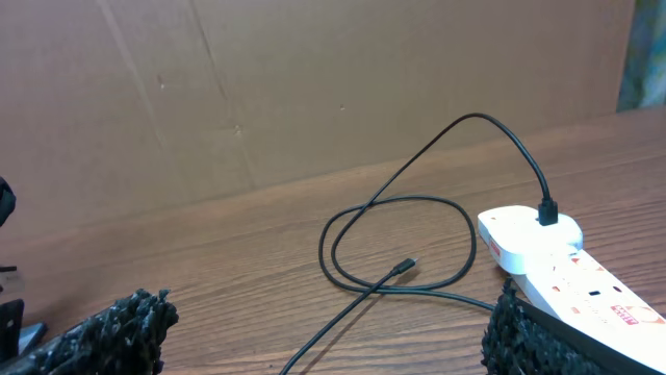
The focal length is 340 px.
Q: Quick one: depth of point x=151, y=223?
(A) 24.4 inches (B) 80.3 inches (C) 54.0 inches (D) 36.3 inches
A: A
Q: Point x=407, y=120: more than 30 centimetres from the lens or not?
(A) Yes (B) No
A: A
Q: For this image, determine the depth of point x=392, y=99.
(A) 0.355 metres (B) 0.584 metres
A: B
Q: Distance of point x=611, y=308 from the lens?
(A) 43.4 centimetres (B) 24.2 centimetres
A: B
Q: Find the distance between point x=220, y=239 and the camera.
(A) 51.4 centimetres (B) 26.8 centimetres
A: A
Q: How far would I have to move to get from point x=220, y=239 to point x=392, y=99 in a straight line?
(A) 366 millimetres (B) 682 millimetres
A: A
